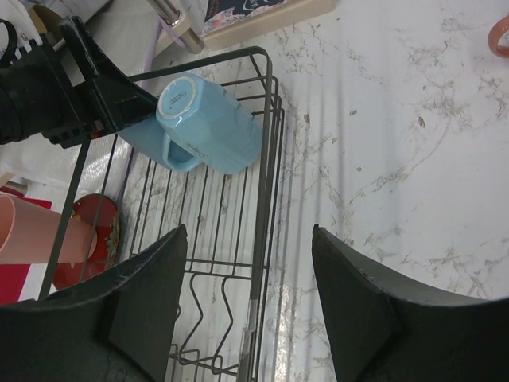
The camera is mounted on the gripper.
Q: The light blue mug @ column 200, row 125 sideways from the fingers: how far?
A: left by 4.7cm
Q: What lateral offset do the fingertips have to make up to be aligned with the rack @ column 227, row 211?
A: left by 3.0cm
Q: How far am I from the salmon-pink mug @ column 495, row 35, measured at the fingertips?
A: 28.5cm
